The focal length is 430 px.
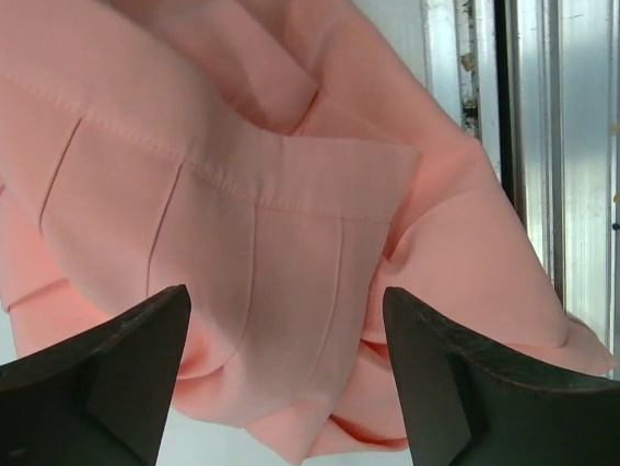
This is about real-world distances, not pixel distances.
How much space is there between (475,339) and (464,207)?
0.124m

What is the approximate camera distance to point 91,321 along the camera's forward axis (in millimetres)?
209

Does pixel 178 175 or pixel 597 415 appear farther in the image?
pixel 178 175

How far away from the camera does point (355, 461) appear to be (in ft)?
0.913

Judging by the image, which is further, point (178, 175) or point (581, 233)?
point (581, 233)

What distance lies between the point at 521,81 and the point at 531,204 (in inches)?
2.43

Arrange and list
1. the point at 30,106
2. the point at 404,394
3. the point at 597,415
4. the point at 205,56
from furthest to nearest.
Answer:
1. the point at 205,56
2. the point at 30,106
3. the point at 404,394
4. the point at 597,415

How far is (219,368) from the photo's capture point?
20.1 cm

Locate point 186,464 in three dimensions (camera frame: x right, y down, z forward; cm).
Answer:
(-9.3, 17.4, 31.2)

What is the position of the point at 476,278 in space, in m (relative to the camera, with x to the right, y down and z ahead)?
(0.079, 0.022, 0.204)

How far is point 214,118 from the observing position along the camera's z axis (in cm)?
17.5

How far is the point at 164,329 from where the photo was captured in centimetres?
12.5

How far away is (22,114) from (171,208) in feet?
0.208

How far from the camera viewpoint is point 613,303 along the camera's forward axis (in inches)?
8.85

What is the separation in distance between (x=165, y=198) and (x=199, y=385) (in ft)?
0.359

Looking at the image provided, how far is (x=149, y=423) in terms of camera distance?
0.111 m

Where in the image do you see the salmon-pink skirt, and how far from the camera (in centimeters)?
[223,175], 18.0 centimeters

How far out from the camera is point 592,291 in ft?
0.742
